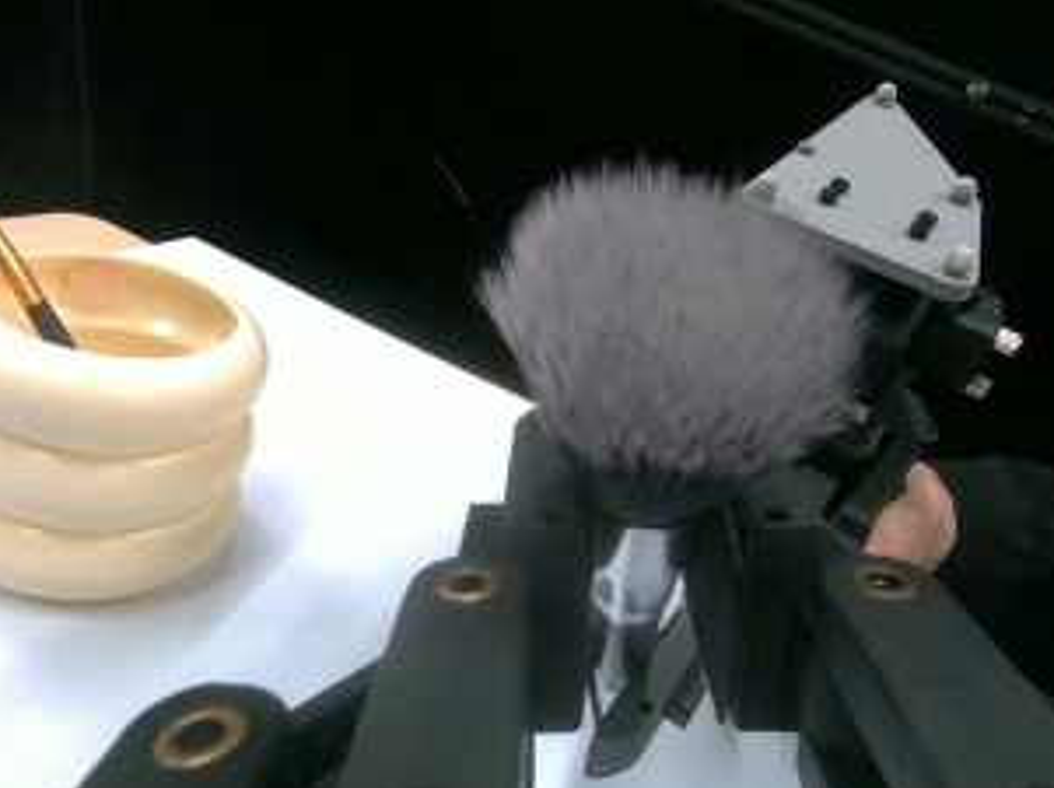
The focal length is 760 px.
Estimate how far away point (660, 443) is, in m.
0.078
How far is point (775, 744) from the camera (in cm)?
33.4
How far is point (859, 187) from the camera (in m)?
0.188
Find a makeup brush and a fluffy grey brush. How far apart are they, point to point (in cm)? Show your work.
Makeup brush: pixel (5, 257), depth ≈ 25.1 cm
Fluffy grey brush: pixel (677, 313), depth ≈ 7.9 cm
Offset in the image plane ≈ 20.1 cm
Depth offset = 25.1 - 7.9 = 17.2 cm
Total distance = sqrt(offset in the image plane^2 + depth offset^2) = sqrt(20.1^2 + 17.2^2) = 26.5 cm
